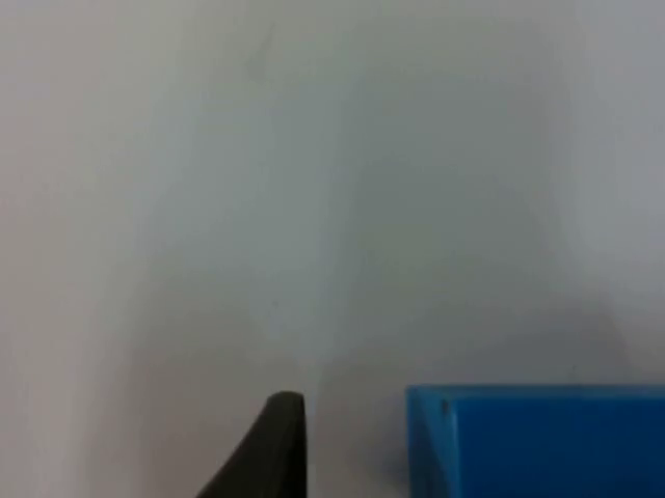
Give the range difference of the spot at pixel column 411, row 16 relative to the spot at pixel column 344, row 439.

around 2.4 centimetres

If you measured straight from the spot at pixel column 614, row 260 to the large blue block @ column 534, row 441 with a ruler, what would you get?

around 6.8 centimetres

Taking depth into account, what's the distance between the spot at pixel column 67, row 223 and the spot at pixel column 262, row 122?

around 5.5 centimetres

How far is the spot at pixel column 299, row 253 from the spot at pixel column 344, row 439?

around 4.5 centimetres

Distance from camera to the spot at pixel column 299, row 253 minus distance to the large blue block @ column 534, row 441: what is it?

around 5.6 centimetres

At what distance from the camera does the spot at pixel column 262, row 122 appear?

around 16.3 centimetres

